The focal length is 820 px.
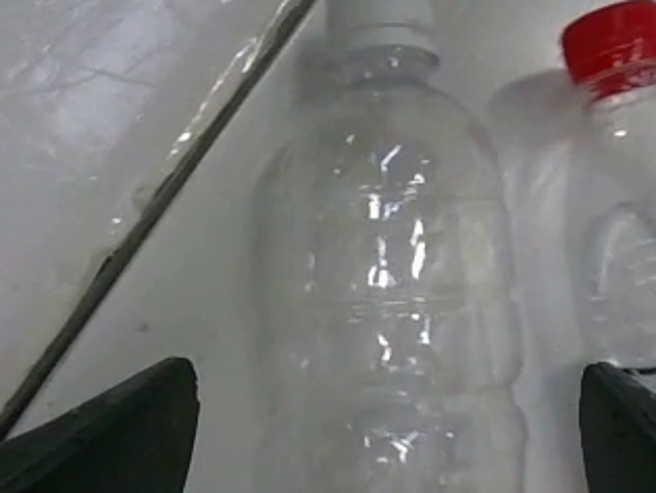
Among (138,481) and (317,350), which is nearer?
(138,481)

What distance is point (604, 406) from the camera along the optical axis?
125 mm

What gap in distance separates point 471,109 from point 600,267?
6.7 cm

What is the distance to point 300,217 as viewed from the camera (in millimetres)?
257

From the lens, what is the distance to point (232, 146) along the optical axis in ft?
0.847

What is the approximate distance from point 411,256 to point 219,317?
62mm

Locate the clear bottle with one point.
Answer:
[398,385]

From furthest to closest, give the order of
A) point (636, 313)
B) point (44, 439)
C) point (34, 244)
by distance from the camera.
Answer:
1. point (34, 244)
2. point (636, 313)
3. point (44, 439)

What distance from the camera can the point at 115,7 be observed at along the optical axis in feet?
0.842

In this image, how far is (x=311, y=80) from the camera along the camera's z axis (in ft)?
0.859

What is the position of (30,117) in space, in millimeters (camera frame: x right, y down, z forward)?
(-87, -38, 252)

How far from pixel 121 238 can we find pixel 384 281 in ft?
0.263

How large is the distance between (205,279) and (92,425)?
144 millimetres

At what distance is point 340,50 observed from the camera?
22.8cm

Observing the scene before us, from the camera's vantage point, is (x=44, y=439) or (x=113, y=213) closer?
(x=44, y=439)

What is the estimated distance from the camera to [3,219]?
0.817ft

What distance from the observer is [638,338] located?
0.703ft

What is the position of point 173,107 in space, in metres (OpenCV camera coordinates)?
(-0.046, -0.042, 0.256)
